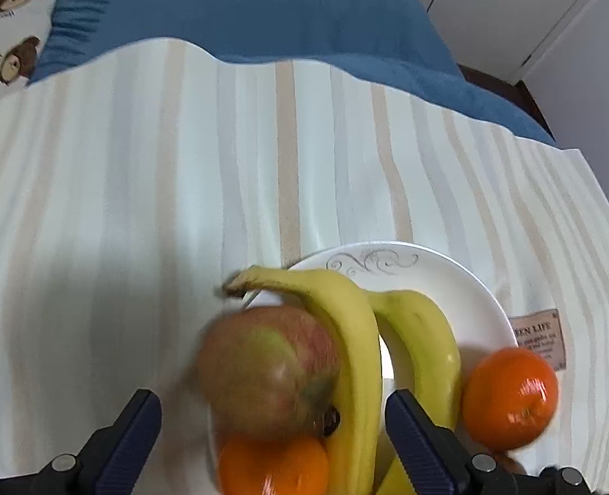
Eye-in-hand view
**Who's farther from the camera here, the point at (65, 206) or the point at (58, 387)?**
The point at (65, 206)

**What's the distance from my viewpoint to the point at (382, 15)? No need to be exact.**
Approximately 823 millimetres

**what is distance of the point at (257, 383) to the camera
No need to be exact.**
Approximately 124 millimetres

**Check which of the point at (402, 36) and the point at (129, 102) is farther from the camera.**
The point at (402, 36)

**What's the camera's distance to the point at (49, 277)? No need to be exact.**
Approximately 150 millimetres

